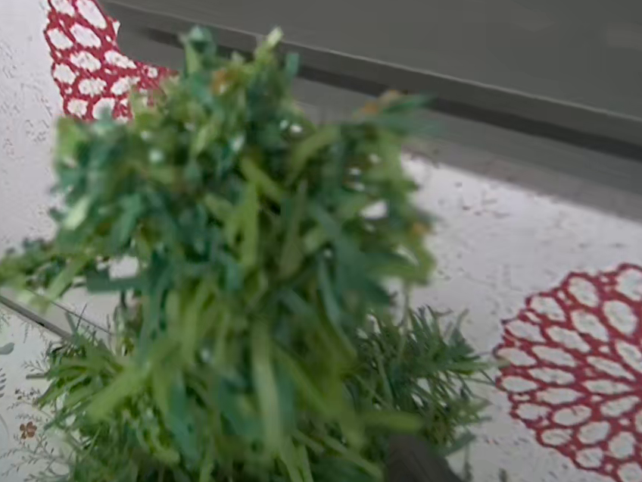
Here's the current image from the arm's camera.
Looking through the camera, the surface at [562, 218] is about 0.340m away.
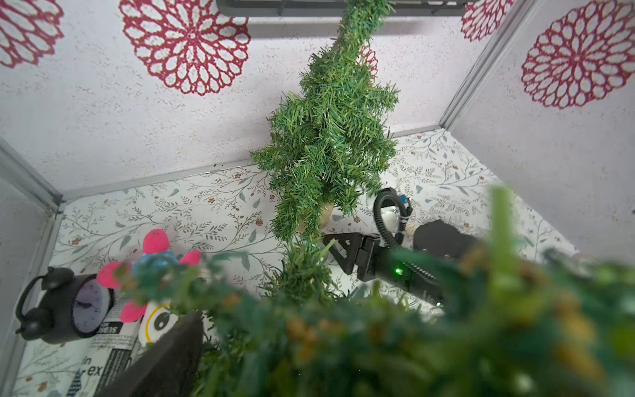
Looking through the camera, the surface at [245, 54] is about 0.445m away.
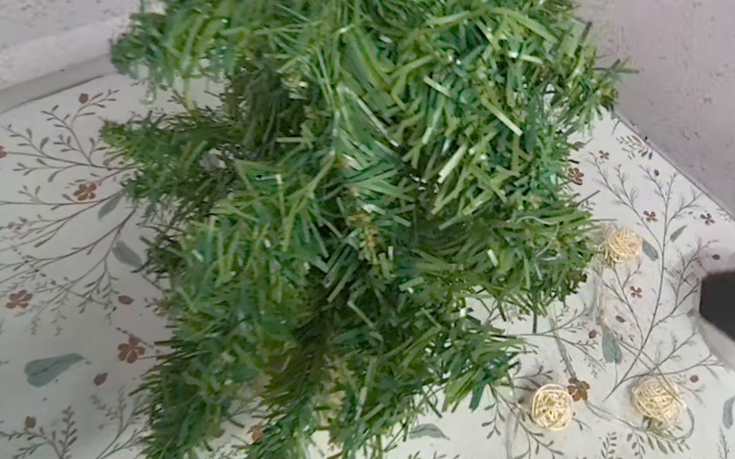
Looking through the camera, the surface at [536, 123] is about 0.212m away.
